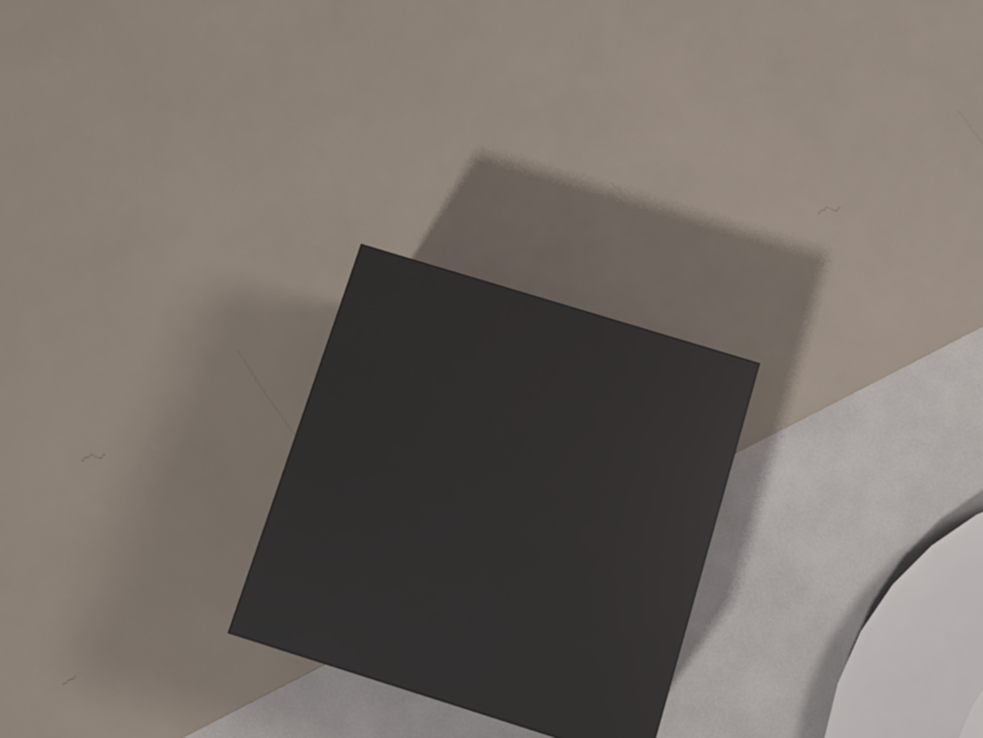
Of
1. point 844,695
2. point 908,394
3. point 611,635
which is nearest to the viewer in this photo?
point 611,635

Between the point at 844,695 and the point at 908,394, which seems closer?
the point at 844,695

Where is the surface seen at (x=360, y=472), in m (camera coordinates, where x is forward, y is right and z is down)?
(0.467, -0.042, 0.033)

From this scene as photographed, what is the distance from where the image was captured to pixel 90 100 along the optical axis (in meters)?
0.587

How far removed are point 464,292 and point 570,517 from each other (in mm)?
81

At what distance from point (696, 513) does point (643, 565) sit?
0.024 m

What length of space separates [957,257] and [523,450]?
212mm

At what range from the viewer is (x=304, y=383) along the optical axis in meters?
0.562

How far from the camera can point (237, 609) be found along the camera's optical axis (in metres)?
0.458

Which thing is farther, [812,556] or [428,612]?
[812,556]

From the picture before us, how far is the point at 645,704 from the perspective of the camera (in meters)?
0.452

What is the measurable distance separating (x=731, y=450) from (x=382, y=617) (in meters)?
0.123

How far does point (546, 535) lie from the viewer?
463mm

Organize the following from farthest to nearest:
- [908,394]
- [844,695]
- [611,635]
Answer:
1. [908,394]
2. [844,695]
3. [611,635]

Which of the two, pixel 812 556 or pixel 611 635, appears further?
pixel 812 556

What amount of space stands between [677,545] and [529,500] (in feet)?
0.160

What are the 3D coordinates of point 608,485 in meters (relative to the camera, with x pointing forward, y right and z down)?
(0.466, 0.037, 0.037)

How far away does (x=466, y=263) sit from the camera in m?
0.572

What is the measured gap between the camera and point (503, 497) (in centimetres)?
46.6

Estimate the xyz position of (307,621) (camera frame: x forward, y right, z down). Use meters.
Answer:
(0.457, -0.058, 0.079)

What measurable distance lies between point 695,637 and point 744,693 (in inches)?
1.05

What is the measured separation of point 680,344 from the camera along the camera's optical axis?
0.476 metres

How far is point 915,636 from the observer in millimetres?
527
